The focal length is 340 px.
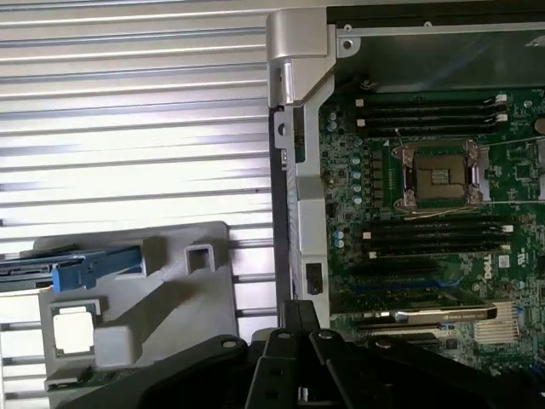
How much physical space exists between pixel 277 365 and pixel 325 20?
19.9 centimetres

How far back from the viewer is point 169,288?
36.4 centimetres

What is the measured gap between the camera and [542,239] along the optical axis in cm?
36.2

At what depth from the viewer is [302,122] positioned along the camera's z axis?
0.733 feet

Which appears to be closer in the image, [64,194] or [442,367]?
[442,367]

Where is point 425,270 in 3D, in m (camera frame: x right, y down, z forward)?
(0.166, 0.067, 0.360)

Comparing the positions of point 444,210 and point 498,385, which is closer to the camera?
point 498,385

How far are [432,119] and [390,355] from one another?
1.063 ft

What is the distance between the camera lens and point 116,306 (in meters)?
0.369

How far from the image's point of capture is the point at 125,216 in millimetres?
376

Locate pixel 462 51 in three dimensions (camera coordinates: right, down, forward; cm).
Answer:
(14.5, -11.9, 25.1)

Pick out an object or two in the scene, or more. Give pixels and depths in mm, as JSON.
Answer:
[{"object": "holder", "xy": [179, 281], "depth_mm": 371}, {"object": "counter", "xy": [129, 129], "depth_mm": 374}, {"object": "disk", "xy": [68, 268], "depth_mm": 221}]

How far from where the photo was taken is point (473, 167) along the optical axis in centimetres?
35.5

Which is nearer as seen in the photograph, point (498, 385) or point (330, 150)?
point (498, 385)

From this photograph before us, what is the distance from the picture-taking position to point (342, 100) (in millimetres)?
354

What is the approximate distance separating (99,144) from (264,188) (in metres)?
0.193

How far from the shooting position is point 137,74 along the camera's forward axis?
37.3cm
